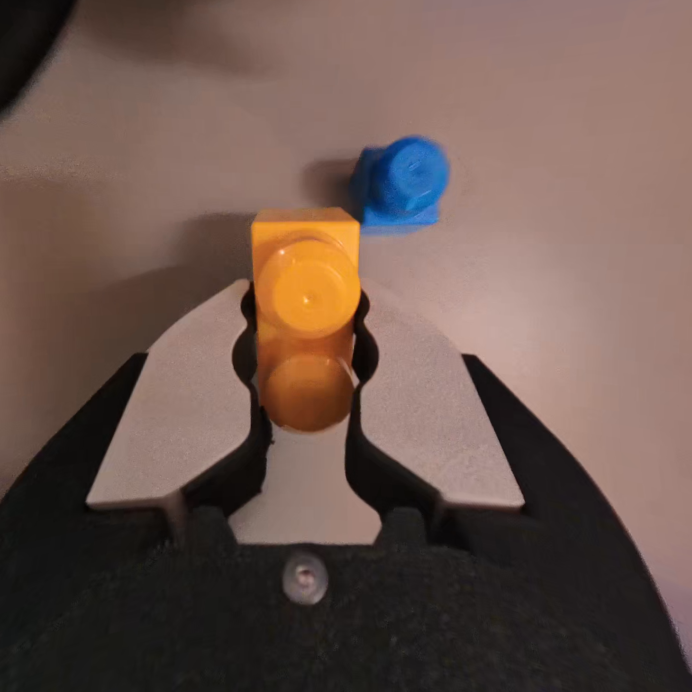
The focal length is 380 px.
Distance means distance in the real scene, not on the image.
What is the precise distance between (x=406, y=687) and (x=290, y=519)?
0.601ft

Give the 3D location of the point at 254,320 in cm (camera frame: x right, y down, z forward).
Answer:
(-3.1, -0.9, 12.2)

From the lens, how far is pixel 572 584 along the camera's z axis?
60mm

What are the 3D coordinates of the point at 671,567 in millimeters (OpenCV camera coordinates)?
(175, 119, 245)

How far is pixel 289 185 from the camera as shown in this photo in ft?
0.607

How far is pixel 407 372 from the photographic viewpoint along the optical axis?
0.091 metres

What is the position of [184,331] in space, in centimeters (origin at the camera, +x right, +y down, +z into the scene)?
(-4.3, -0.4, 9.7)

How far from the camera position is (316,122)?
181 mm

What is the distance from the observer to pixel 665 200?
8.24 inches

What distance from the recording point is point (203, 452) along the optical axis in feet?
0.228

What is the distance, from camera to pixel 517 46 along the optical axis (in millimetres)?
186

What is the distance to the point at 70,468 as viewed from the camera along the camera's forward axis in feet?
0.211

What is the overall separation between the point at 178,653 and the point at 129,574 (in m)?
0.012

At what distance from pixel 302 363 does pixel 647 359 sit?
20.7 cm

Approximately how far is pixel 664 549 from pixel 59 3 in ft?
1.368

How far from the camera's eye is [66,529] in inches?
2.23

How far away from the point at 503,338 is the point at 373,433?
15.7cm

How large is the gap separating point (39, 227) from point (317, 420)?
18.0 cm
